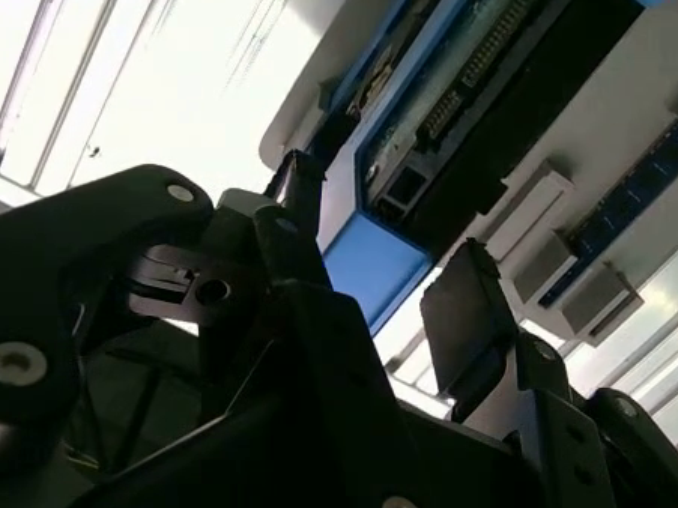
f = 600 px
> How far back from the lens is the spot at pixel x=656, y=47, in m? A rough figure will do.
0.26 m.
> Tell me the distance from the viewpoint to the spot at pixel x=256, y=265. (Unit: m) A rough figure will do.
0.10 m.
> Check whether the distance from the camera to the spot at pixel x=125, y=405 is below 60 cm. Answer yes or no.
No.
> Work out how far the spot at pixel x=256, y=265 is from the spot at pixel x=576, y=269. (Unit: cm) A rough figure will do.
22 cm.
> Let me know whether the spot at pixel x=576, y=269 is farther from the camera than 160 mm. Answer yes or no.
Yes.
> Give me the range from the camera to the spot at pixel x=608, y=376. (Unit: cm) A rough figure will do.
36 cm.
